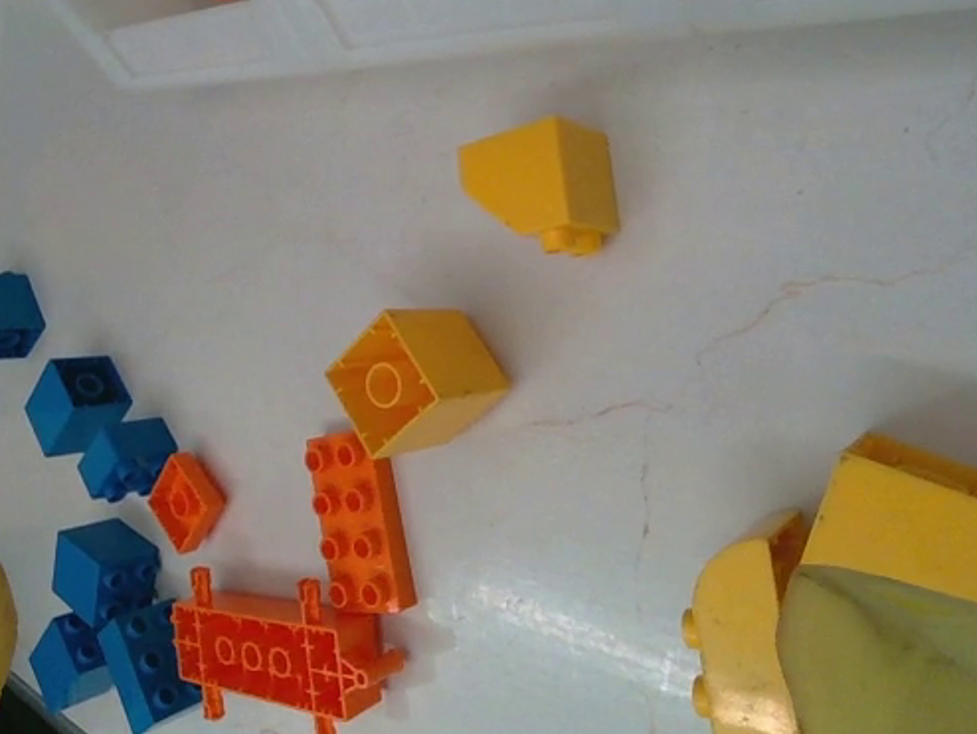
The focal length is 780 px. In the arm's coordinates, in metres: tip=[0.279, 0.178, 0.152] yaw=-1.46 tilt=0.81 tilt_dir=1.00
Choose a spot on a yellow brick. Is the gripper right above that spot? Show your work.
Yellow brick: at (924, 521)
Going straight down, the gripper lands at: (733, 454)
Gap right in the picture ~ 0.044 m
Gap up in the picture ~ -0.004 m
Picture right, in the arm's axes = (cos(yaw), sin(yaw)) = (cos(-1.46), sin(-1.46)) = (0.111, -0.994)
Picture up, in the arm's axes = (-sin(yaw), cos(yaw)) = (0.994, 0.111)
Move = gap right * picture right + gap up * picture up = 0.044 * (0.111, -0.994) + (-0.004) * (0.994, 0.111) = (0.001, -0.044) m
New position = tip + move = (0.279, 0.178) + (0.001, -0.044) = (0.280, 0.134) m
Distance to move = sqrt(0.001**2 + (-0.044)**2) = 0.044 m
Lined up (within 0.02 m)? 0.044 >= 0.02, so no
